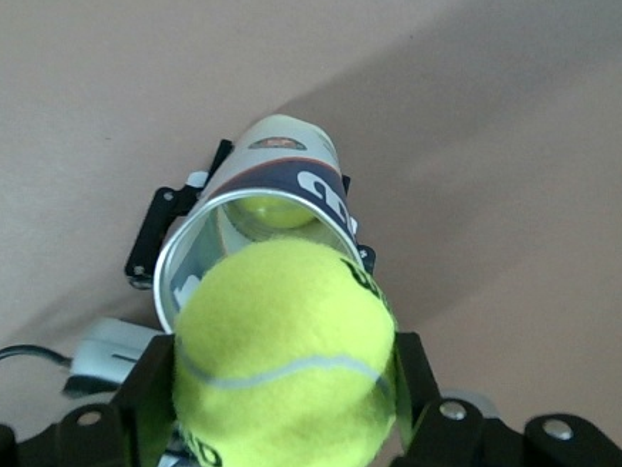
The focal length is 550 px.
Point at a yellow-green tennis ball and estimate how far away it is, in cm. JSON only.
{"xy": [285, 378], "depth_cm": 12.3}
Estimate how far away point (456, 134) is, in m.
0.394
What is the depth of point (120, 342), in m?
0.217
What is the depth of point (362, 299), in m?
0.141
